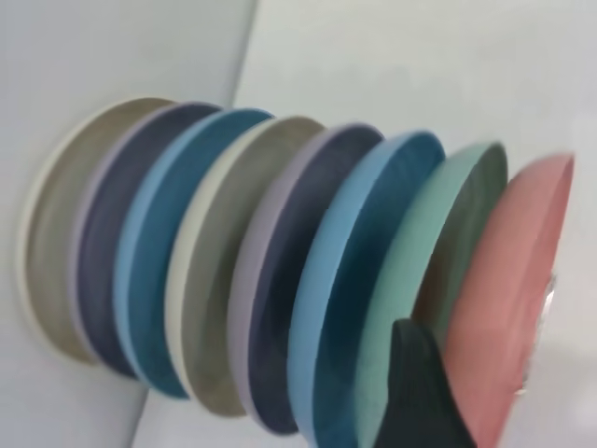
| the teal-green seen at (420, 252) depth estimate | 24.3 cm |
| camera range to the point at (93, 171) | 33.6 cm |
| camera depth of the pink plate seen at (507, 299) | 23.0 cm |
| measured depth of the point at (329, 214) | 26.4 cm |
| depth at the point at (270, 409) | 30.5 cm |
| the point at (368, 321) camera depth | 25.8 cm |
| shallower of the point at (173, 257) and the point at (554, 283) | the point at (173, 257) |
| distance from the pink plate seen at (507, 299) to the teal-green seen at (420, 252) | 3.9 cm |
